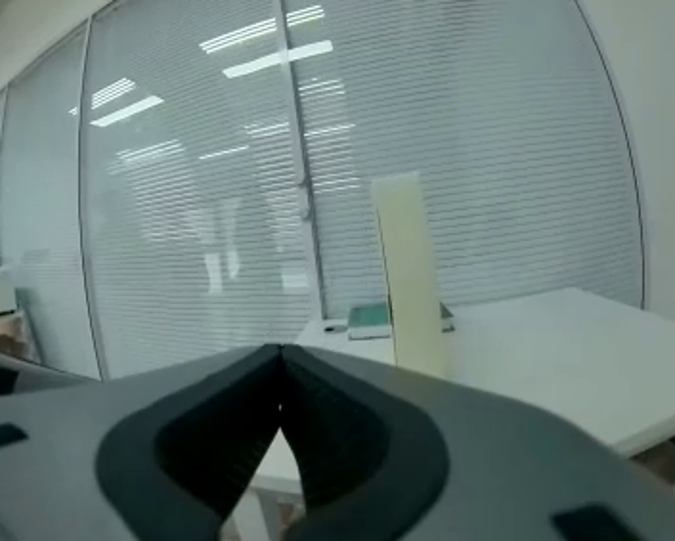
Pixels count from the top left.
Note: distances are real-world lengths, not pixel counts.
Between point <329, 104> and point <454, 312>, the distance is 72.9 cm.
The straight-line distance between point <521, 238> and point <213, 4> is 144.9 cm.
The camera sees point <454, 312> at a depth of 82.6 cm.
